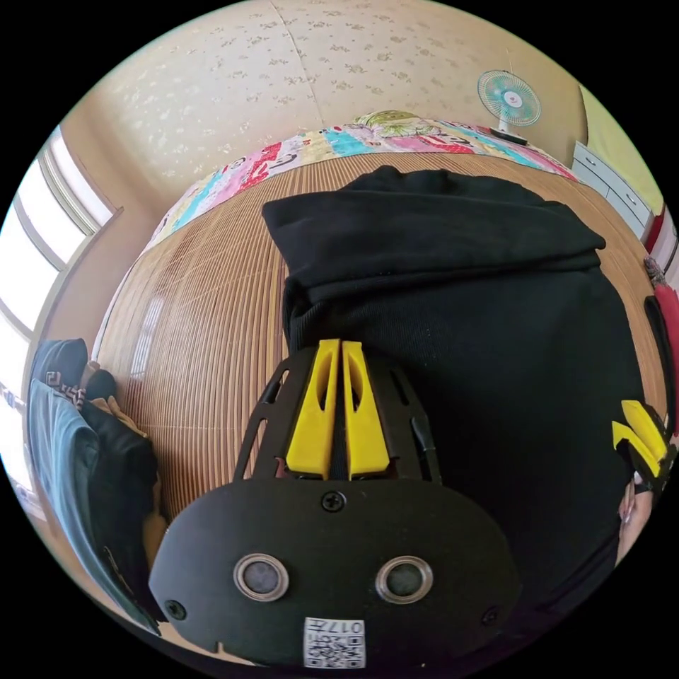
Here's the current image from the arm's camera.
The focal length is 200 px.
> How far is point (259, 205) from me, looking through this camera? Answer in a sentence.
In this image, the depth of point (259, 205) is roughly 41.2 centimeters.
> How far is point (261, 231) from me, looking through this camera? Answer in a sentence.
In this image, the depth of point (261, 231) is roughly 34.4 centimeters.
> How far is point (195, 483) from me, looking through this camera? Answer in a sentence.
In this image, the depth of point (195, 483) is roughly 16.5 centimeters.
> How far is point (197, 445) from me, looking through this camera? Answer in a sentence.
In this image, the depth of point (197, 445) is roughly 18.6 centimeters.
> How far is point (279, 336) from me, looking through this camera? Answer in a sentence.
In this image, the depth of point (279, 336) is roughly 23.0 centimeters.
